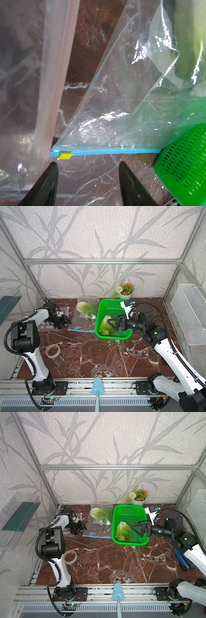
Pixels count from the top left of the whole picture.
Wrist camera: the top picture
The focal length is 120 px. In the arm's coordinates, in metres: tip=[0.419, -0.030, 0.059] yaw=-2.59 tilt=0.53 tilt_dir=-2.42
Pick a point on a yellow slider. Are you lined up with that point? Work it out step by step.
Yellow slider: pixel (65, 156)
Where the gripper would land: (70, 138)
Gap right in the picture ~ -0.009 m
Gap up in the picture ~ -0.017 m
Picture right, in the arm's axes = (cos(yaw), sin(yaw)) = (cos(-2.59), sin(-2.59)) = (-0.852, -0.524)
Picture up, in the arm's axes = (-sin(yaw), cos(yaw)) = (0.524, -0.852)
Move = gap right * picture right + gap up * picture up = -0.009 * (-0.852, -0.524) + (-0.017) * (0.524, -0.852) = (-0.001, 0.019) m
Target = tip + move = (0.419, -0.030) + (-0.001, 0.019) = (0.418, -0.011) m
Length of the move = sqrt((-0.001)**2 + 0.019**2) = 0.019 m
Lined up (within 0.02 m)? 0.019 < 0.02, so yes
